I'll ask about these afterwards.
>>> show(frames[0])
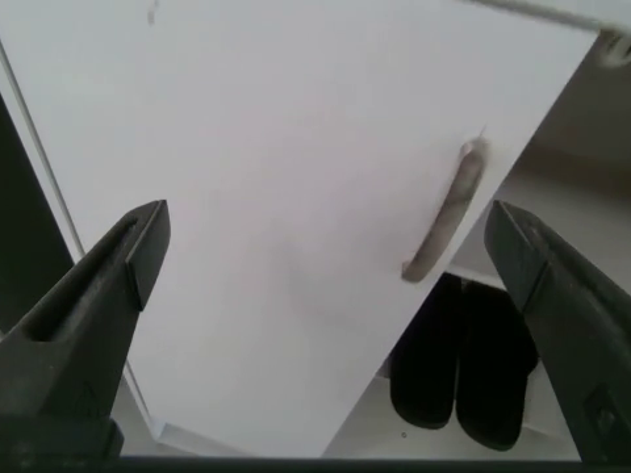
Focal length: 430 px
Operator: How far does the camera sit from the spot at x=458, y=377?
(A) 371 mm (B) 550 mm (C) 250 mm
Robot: B
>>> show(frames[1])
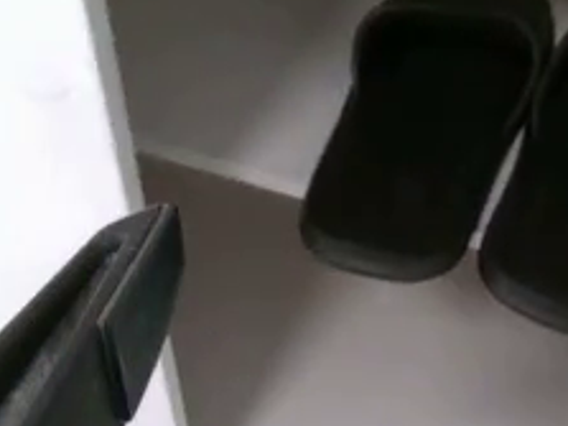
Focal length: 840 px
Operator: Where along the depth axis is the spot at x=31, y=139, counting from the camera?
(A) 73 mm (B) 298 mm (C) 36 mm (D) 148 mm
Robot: B
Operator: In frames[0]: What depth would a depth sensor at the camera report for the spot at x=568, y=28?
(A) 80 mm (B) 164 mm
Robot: B
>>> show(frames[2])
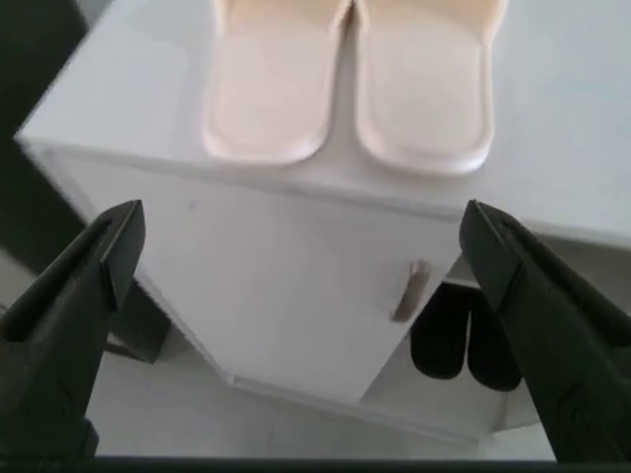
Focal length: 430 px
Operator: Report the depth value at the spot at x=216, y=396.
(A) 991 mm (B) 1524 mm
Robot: A
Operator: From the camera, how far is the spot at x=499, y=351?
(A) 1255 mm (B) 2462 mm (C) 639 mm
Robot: C
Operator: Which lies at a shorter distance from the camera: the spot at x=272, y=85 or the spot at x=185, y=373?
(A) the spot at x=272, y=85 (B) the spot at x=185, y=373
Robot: A
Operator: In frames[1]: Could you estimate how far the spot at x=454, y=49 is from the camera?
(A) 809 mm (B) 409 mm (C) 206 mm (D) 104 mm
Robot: B
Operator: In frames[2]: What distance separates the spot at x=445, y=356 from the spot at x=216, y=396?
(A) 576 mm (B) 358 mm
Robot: A
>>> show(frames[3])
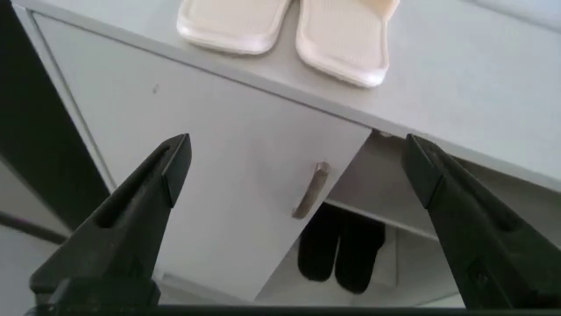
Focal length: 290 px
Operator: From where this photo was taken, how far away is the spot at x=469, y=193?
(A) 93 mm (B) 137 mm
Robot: A
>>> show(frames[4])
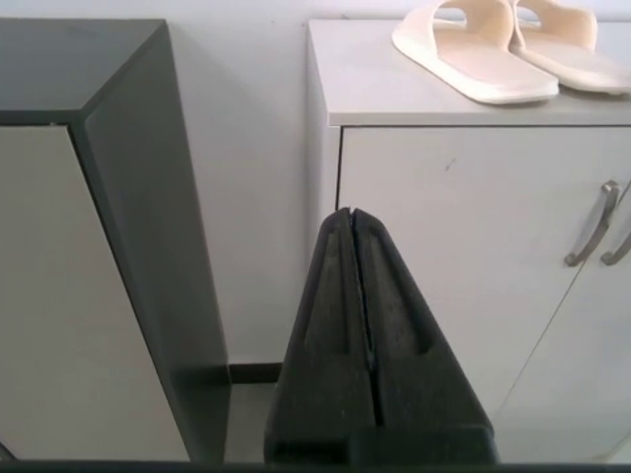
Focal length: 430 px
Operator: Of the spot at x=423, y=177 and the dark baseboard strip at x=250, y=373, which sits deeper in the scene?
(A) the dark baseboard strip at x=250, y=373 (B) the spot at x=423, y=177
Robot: A
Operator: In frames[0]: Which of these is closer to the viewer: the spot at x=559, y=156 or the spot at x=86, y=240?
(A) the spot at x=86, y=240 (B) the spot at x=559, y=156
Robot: A
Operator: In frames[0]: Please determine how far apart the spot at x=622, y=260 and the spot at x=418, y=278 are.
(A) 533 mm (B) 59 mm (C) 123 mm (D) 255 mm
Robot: D
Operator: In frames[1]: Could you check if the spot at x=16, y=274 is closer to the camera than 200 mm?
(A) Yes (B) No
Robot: B
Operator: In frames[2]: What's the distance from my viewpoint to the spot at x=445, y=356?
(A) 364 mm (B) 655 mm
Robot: B
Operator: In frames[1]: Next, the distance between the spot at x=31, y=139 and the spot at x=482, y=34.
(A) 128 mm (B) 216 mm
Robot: B
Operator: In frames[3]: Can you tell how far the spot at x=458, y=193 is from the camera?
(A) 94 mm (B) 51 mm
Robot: A
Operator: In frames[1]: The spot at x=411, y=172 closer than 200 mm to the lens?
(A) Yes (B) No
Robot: B
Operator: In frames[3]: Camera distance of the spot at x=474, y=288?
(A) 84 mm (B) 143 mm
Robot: A
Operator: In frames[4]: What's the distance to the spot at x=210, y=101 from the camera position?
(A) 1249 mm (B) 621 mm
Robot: B
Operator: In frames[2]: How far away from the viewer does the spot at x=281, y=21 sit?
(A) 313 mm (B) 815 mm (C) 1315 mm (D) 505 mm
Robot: A
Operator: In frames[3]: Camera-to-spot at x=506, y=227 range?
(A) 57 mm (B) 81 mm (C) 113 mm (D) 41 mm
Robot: B
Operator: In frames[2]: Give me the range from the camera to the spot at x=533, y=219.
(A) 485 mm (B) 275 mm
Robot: B
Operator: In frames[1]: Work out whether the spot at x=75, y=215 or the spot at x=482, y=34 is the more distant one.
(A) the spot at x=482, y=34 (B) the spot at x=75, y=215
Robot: A
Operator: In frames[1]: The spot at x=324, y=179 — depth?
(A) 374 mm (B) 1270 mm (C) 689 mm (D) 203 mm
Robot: A
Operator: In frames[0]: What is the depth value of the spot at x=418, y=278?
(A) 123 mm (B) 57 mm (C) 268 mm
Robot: C
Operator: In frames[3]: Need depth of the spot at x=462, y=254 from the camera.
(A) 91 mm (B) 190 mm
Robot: A
